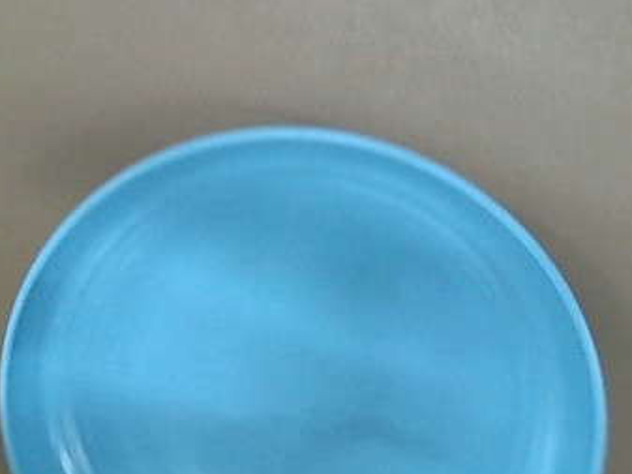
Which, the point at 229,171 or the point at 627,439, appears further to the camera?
the point at 627,439

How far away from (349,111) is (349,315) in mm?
67

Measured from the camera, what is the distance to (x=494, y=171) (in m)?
0.24

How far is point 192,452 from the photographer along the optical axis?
0.849 feet

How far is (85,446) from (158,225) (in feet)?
0.29

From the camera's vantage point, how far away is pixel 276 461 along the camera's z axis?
257mm

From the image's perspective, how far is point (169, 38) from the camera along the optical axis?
236 millimetres

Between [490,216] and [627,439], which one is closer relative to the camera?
[490,216]

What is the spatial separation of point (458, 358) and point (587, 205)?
0.211ft

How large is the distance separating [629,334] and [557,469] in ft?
0.17

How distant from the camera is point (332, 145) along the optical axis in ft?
0.72

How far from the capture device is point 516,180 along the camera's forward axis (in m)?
0.24

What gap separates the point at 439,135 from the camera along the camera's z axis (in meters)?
0.23

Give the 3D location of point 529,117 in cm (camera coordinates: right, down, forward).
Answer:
(6.7, -3.7, 23.1)

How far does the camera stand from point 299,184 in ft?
0.76

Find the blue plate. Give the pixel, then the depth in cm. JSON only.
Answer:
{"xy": [304, 328], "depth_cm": 24.5}

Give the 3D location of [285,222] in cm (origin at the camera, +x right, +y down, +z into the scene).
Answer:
(-1.0, -0.5, 23.7)

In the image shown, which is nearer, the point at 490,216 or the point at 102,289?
the point at 490,216
